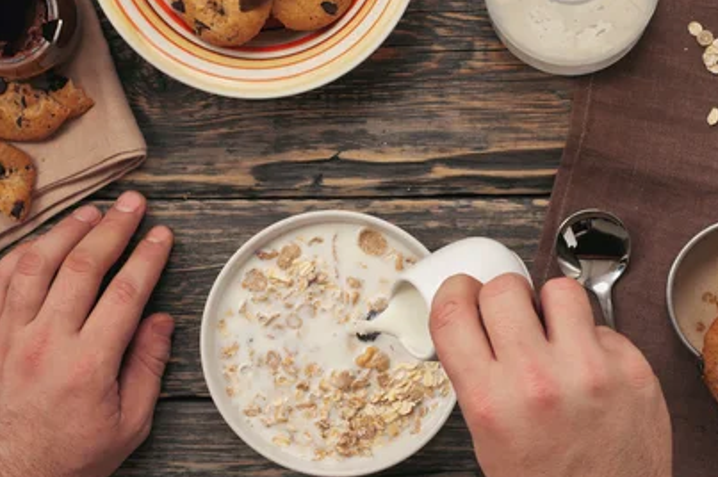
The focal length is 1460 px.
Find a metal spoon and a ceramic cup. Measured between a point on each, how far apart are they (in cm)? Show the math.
Metal spoon: pixel (594, 253), depth ≈ 89.2 cm
Ceramic cup: pixel (453, 264), depth ≈ 78.0 cm
Offset across the image ≈ 8.6 cm
Depth offset = 89.2 − 78.0 = 11.2 cm
Distance = √(offset across the image² + depth offset²) = √(8.6² + 11.2²) = 14.1 cm
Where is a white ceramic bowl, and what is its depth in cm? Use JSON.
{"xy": [218, 378], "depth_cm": 89.4}
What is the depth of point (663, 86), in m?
0.902
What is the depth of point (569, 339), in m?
0.739
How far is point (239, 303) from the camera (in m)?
0.902
